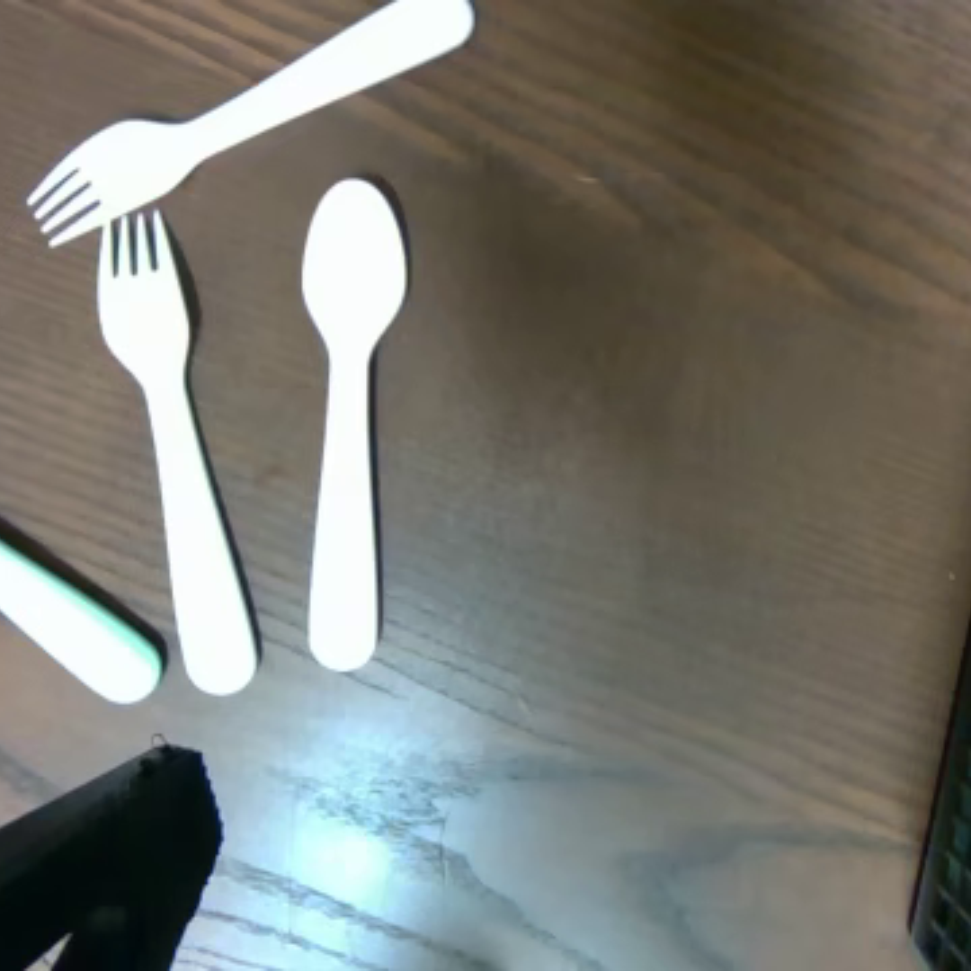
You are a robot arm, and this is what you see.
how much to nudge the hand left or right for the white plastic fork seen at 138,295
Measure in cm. left: 15.5
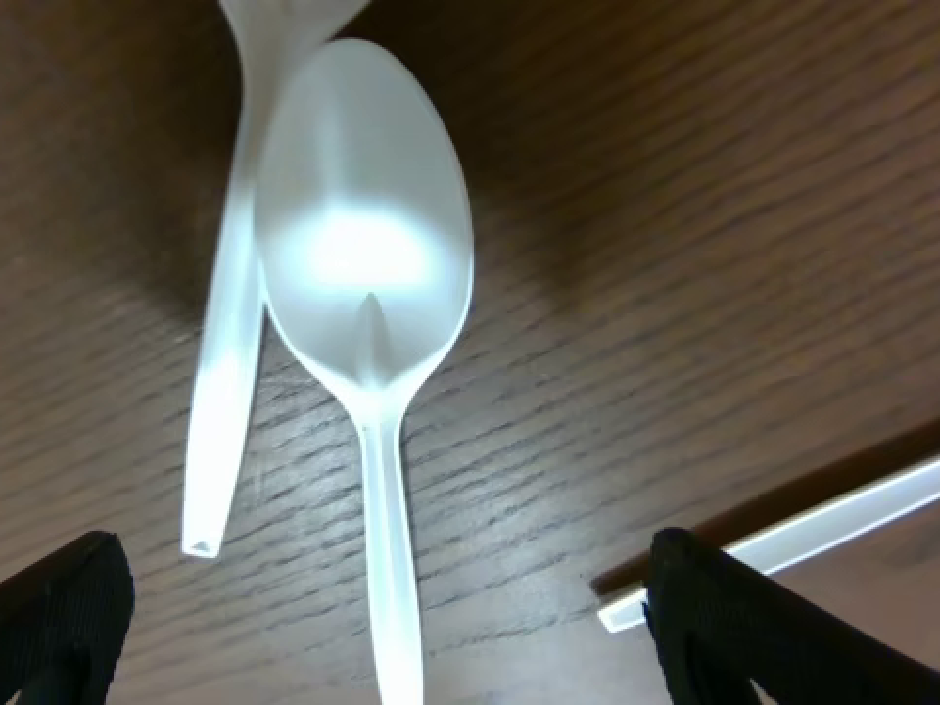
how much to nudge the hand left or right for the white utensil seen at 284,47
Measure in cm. left: 1.6
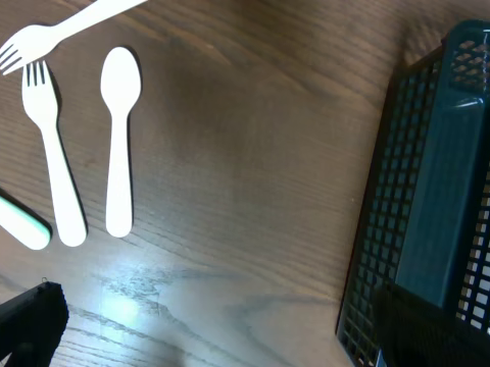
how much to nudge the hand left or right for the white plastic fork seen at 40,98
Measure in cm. left: 14.9
